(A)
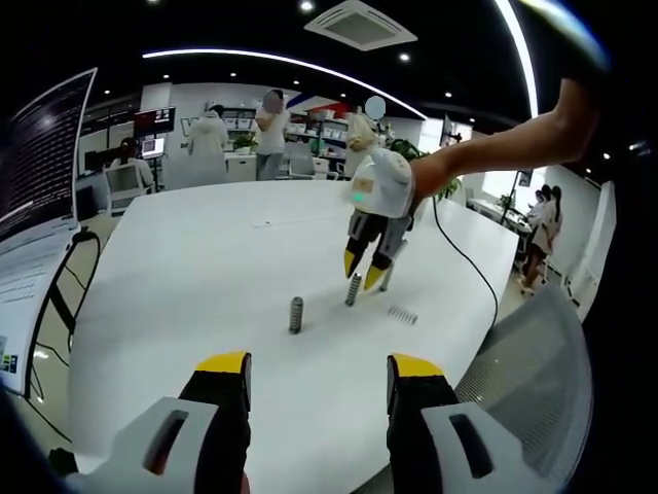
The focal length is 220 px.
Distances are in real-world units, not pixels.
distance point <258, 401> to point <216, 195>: 83 cm
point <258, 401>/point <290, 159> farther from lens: Point <290, 159>
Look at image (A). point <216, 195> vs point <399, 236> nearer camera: Point <399, 236>
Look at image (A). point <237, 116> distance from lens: 446 cm
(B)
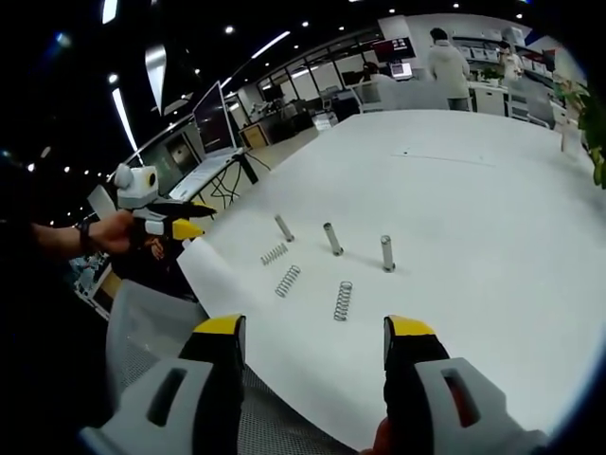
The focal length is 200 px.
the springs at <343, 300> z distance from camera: 25 cm
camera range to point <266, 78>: 435 cm
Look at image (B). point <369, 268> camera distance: 27 cm
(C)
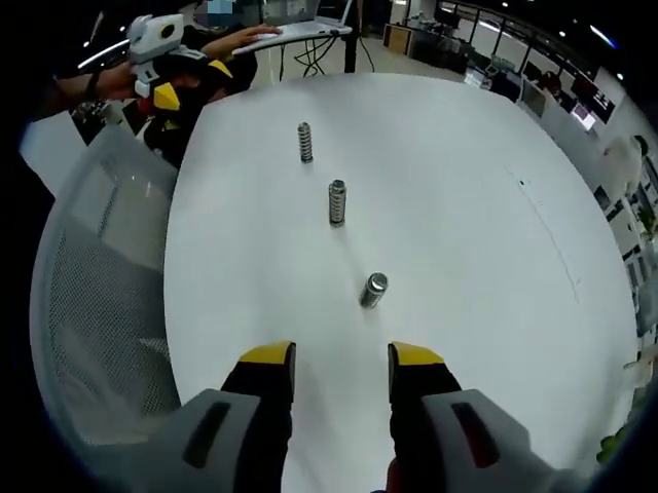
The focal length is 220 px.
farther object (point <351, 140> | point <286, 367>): Point <351, 140>
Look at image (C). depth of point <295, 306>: 19 cm
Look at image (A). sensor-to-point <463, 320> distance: 34 cm
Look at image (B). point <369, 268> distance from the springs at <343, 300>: 6 cm
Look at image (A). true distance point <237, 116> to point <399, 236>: 603 cm
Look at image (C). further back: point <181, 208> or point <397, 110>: Point <397, 110>
